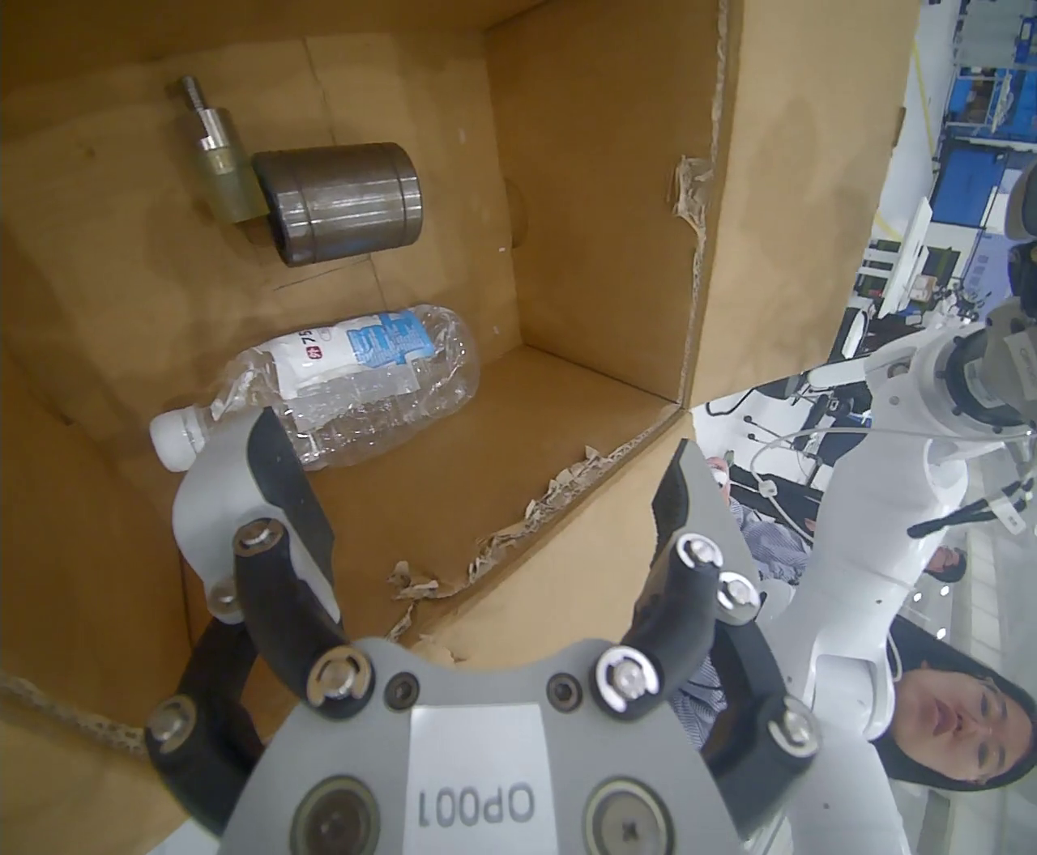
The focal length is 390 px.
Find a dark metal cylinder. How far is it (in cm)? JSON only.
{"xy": [336, 200], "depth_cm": 17.6}
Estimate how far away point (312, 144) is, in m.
0.203
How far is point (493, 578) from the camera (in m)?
0.179
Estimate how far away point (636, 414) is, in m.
0.252
